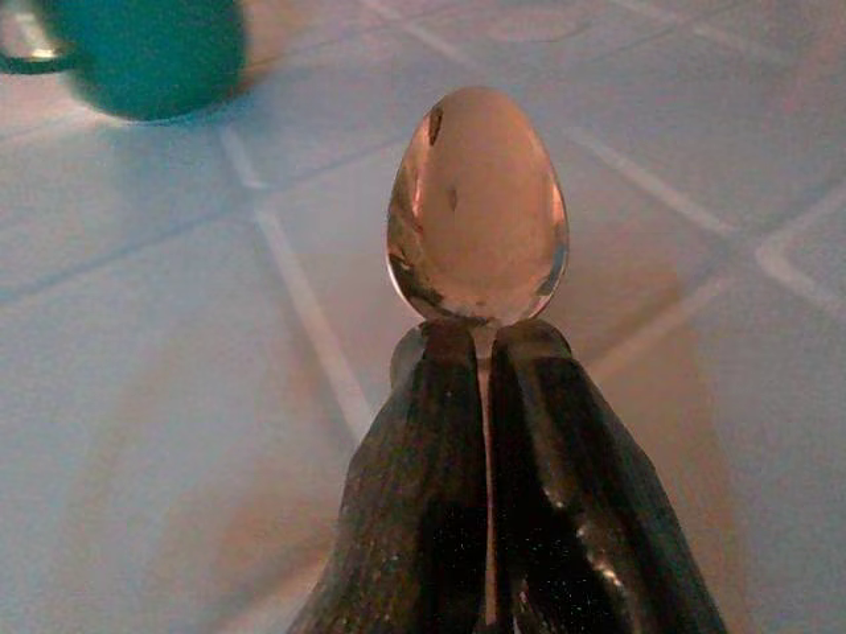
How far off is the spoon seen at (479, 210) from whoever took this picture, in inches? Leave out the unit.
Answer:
4.7
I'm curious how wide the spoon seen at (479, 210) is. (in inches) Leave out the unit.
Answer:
1.6
